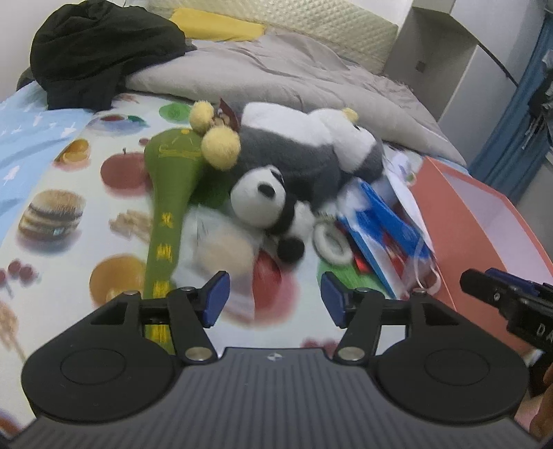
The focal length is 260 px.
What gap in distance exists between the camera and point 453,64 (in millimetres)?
1384

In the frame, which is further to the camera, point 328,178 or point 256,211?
point 328,178

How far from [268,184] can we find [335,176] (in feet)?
0.52

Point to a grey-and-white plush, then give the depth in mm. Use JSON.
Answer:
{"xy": [304, 145], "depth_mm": 311}

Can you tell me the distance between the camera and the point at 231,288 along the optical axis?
23.1cm

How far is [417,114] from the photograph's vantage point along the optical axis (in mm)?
1027

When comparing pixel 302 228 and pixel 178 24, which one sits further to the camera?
pixel 178 24

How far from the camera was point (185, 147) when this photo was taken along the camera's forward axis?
12.04 inches

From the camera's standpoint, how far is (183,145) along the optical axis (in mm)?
307

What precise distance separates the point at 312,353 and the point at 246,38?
1.64m

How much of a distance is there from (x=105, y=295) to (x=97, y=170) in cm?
19.8

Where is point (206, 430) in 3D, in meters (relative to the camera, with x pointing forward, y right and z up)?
(0.035, -0.013, -0.040)

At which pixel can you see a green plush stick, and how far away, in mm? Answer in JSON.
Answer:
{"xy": [166, 207], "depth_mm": 250}

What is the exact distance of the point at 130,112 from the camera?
421mm

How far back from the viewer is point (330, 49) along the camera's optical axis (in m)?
0.98

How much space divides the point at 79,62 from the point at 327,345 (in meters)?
0.68

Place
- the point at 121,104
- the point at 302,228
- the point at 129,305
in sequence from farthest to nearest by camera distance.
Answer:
the point at 121,104 > the point at 302,228 > the point at 129,305

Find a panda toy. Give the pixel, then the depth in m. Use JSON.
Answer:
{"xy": [273, 207], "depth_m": 0.254}

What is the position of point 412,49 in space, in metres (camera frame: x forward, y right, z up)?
(1.579, 1.131, 1.383)

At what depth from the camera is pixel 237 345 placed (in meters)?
0.20
